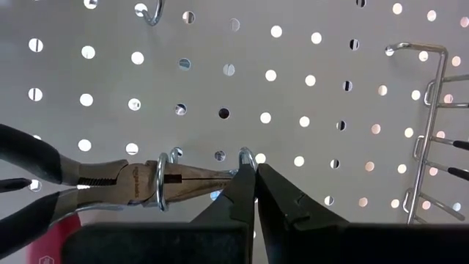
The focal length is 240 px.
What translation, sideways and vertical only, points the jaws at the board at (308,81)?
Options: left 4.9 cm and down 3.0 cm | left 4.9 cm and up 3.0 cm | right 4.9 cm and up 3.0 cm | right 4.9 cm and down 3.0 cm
right 4.9 cm and up 3.0 cm

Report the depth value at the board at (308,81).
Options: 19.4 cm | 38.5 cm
19.4 cm

